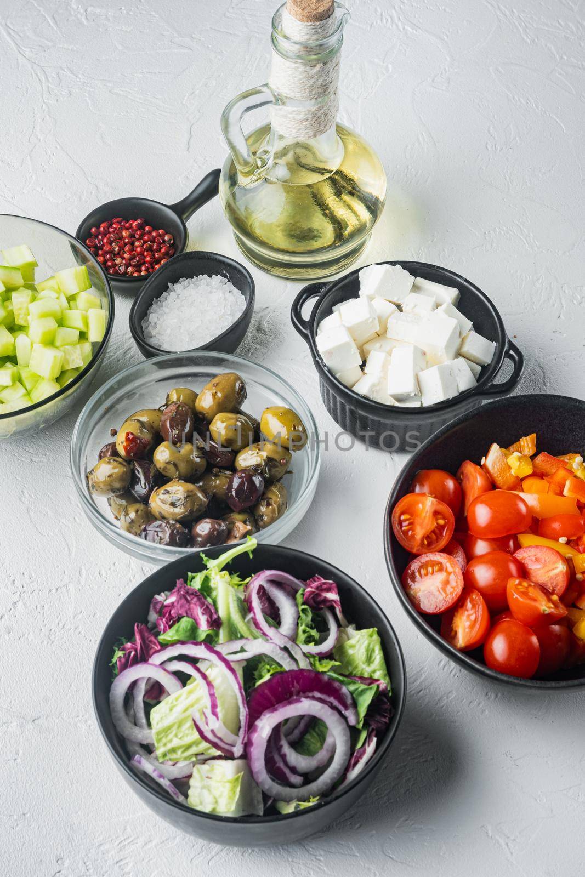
I need the width of the glass bowl of olives at (x=194, y=456).
[a] 14cm
[b] 88cm
[c] 25cm
[d] 47cm
=> a
narrower than 7cm, the small black bowl at (x=271, y=824)?
[a] Yes
[b] No
=> b
Of the red onion ring at (x=264, y=736) and the glass bowl of olives at (x=194, y=456), which one is farther from the camera?
[a] the glass bowl of olives
[b] the red onion ring
=> a
Edge to edge, how wide is the whole cherry tomato at (x=493, y=577)?
[a] 6cm
[b] 3cm
[c] 1cm
=> b
would the red onion ring at (x=264, y=736) be more than 4cm across
[a] No
[b] Yes
=> b
